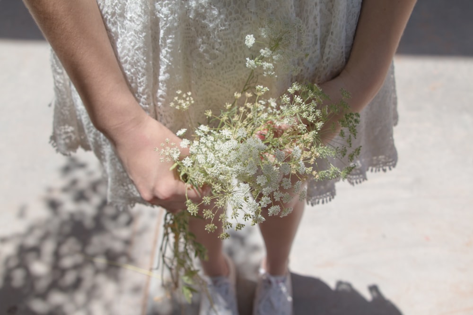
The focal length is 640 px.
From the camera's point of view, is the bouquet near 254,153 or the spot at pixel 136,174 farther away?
The spot at pixel 136,174 is deeper.

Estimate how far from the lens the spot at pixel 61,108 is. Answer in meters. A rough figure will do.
0.90 meters or so.

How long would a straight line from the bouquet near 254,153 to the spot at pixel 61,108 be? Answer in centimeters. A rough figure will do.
Close to 37 centimeters.

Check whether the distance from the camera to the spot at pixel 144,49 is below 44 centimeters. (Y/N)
N

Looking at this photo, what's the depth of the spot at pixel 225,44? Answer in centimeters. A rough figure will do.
Estimated at 74 centimeters.

